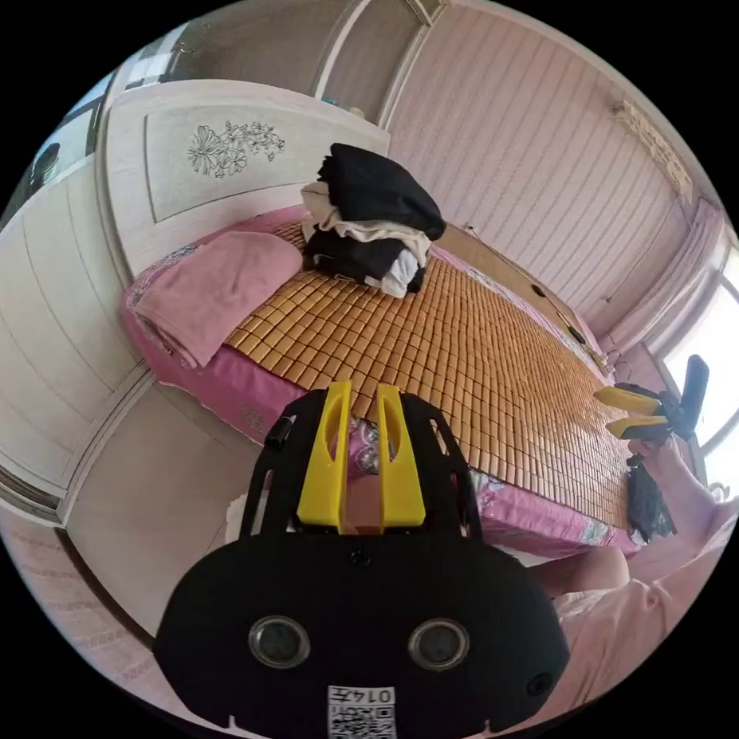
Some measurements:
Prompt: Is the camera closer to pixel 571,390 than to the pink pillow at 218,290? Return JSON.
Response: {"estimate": false}

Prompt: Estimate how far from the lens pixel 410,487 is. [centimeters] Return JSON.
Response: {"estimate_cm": 6.7}

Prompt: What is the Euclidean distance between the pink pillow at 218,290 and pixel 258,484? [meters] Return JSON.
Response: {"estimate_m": 0.393}

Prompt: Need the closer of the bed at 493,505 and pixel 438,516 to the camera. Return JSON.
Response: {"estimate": "pixel 438,516"}

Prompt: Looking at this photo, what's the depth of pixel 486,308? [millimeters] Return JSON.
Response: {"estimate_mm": 641}

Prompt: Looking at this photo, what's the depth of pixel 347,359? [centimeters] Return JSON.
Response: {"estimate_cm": 35.8}

